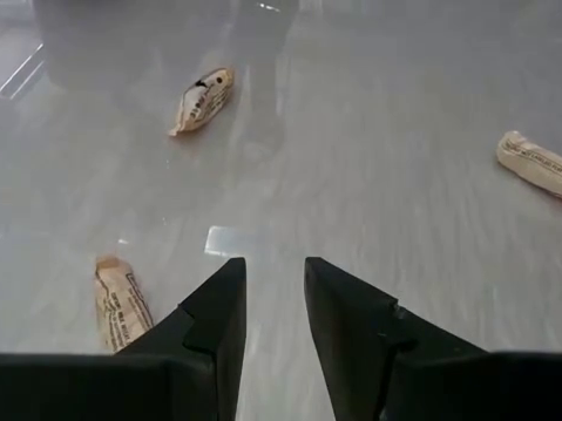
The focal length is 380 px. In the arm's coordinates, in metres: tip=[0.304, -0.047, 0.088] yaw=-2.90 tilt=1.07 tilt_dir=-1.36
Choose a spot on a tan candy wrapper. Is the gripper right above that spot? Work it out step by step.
Tan candy wrapper: pixel (540, 165)
Spot straight below the gripper: (251, 385)
Gap right in the image ≈ 0.191 m
Gap up in the image ≈ 0.132 m
Image right, in the arm's axes = (cos(yaw), sin(yaw)) = (cos(-2.90), sin(-2.90)) = (-0.971, -0.239)
Image up, in the arm's axes = (-sin(yaw), cos(yaw)) = (0.239, -0.971)
Move = gap right × image right + gap up × image up = 0.191 × (-0.971, -0.239) + 0.132 × (0.239, -0.971) = (-0.154, -0.174) m
Target = tip + move = (0.304, -0.047) + (-0.154, -0.174) = (0.150, -0.221) m
Length of the move = √((-0.154)² + (-0.174)²) = 0.232 m
Lined up (within 0.02 m)? 0.232 ≥ 0.02, so no
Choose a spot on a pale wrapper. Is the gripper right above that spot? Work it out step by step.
Pale wrapper: pixel (204, 99)
Spot straight below the gripper: (251, 385)
Gap right in the image ≈ -0.034 m
Gap up in the image ≈ 0.200 m
Image right, in the arm's axes = (cos(yaw), sin(yaw)) = (cos(-2.90), sin(-2.90)) = (-0.971, -0.239)
Image up, in the arm's axes = (-sin(yaw), cos(yaw)) = (0.239, -0.971)
Move = gap right × image right + gap up × image up = -0.034 × (-0.971, -0.239) + 0.200 × (0.239, -0.971) = (0.081, -0.186) m
Target = tip + move = (0.304, -0.047) + (0.081, -0.186) = (0.385, -0.233) m
Length of the move = √(0.081² + (-0.186)²) = 0.203 m
Lined up (within 0.02 m)? 0.203 ≥ 0.02, so no
